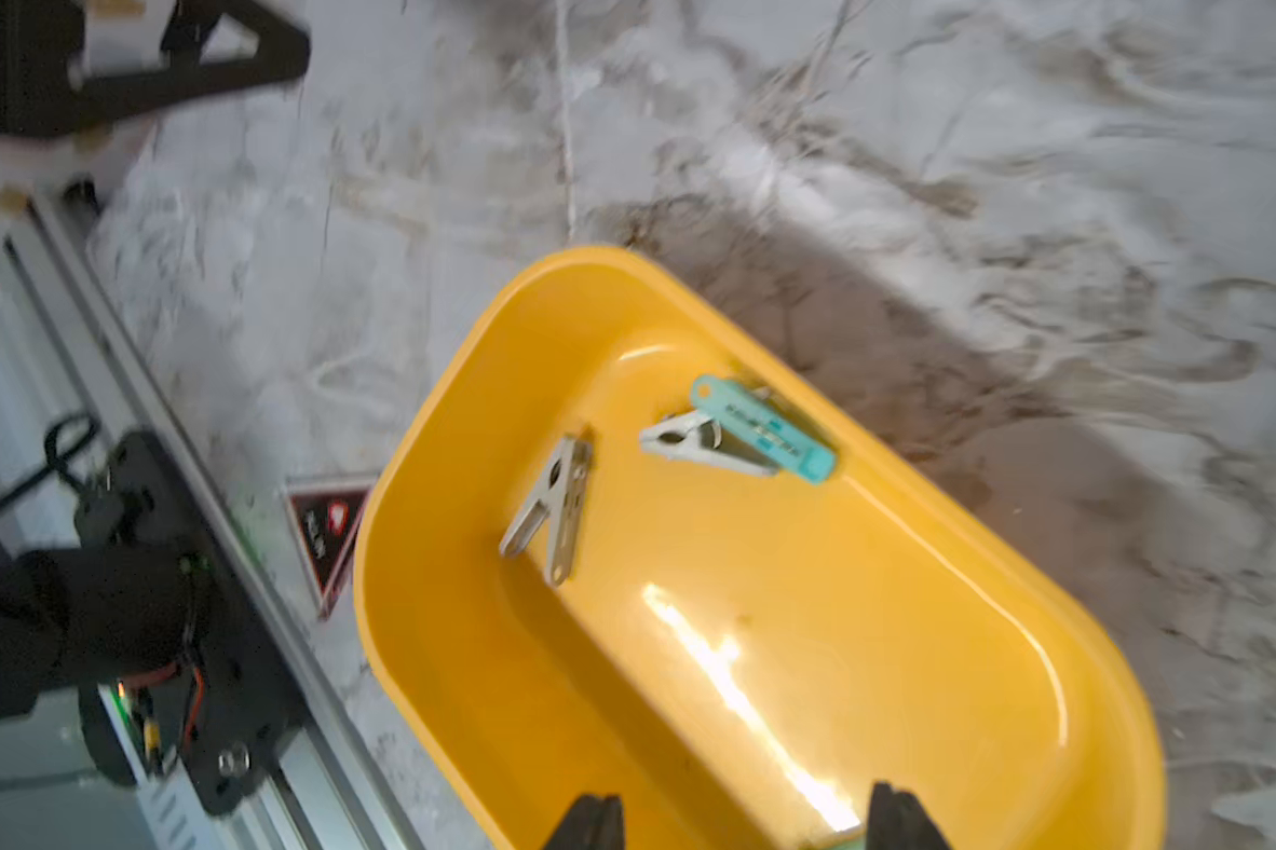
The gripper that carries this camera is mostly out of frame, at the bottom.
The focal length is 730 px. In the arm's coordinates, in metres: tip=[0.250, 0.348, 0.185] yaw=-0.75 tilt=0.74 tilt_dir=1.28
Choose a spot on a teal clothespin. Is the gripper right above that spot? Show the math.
Teal clothespin: at (722, 400)
Going straight down, the gripper lands at: (936, 670)
Error right in the image ~ -0.073 m
Error up in the image ~ 0.088 m
Image right, in the arm's axes = (cos(yaw), sin(yaw)) = (cos(-0.75), sin(-0.75)) = (0.732, -0.682)
Image up, in the arm's axes = (-sin(yaw), cos(yaw)) = (0.682, 0.732)
Move = error right * image right + error up * image up = -0.073 * (0.732, -0.682) + 0.088 * (0.682, 0.732) = (0.007, 0.114) m
New position = tip + move = (0.250, 0.348) + (0.007, 0.114) = (0.257, 0.462) m
Length of the move = sqrt(0.007**2 + 0.114**2) = 0.114 m
Lined up (within 0.02 m)? 0.114 >= 0.02, so no
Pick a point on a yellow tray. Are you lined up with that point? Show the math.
Yellow tray: at (787, 643)
Going straight down, the gripper lands at: (936, 670)
Error right in the image ~ -0.053 m
Error up in the image ~ 0.005 m
Image right, in the arm's axes = (cos(yaw), sin(yaw)) = (cos(-0.75), sin(-0.75)) = (0.732, -0.682)
Image up, in the arm's axes = (-sin(yaw), cos(yaw)) = (0.682, 0.732)
Move = error right * image right + error up * image up = -0.053 * (0.732, -0.682) + 0.005 * (0.682, 0.732) = (-0.035, 0.040) m
New position = tip + move = (0.250, 0.348) + (-0.035, 0.040) = (0.215, 0.388) m
Length of the move = sqrt((-0.035)**2 + 0.040**2) = 0.053 m
Lined up (within 0.02 m)? 0.053 >= 0.02, so no
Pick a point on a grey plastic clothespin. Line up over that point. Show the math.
Grey plastic clothespin: at (557, 494)
Going straight down, the gripper lands at: (936, 670)
Error right in the image ~ -0.147 m
Error up in the image ~ 0.058 m
Image right, in the arm's axes = (cos(yaw), sin(yaw)) = (cos(-0.75), sin(-0.75)) = (0.732, -0.682)
Image up, in the arm's axes = (-sin(yaw), cos(yaw)) = (0.682, 0.732)
Move = error right * image right + error up * image up = -0.147 * (0.732, -0.682) + 0.058 * (0.682, 0.732) = (-0.068, 0.143) m
New position = tip + move = (0.250, 0.348) + (-0.068, 0.143) = (0.182, 0.491) m
Length of the move = sqrt((-0.068)**2 + 0.143**2) = 0.158 m
Already lined up (within 0.02 m)? 0.158 >= 0.02, so no
